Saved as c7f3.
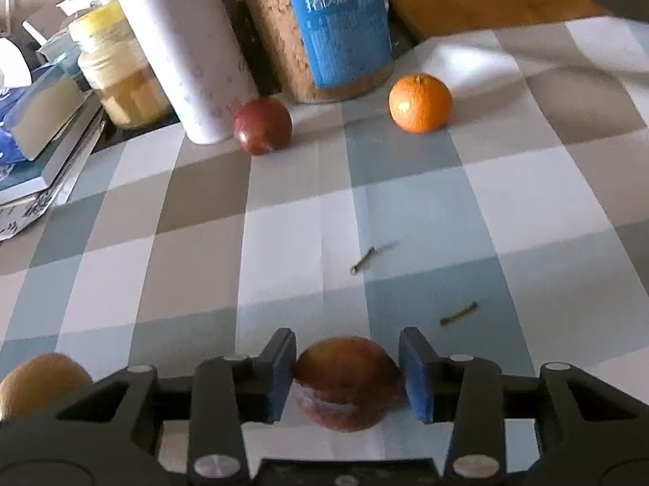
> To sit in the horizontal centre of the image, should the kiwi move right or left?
Right
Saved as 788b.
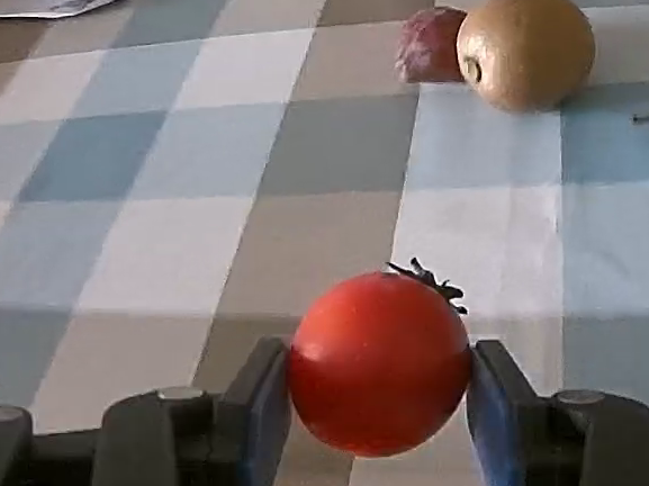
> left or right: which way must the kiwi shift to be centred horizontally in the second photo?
Left
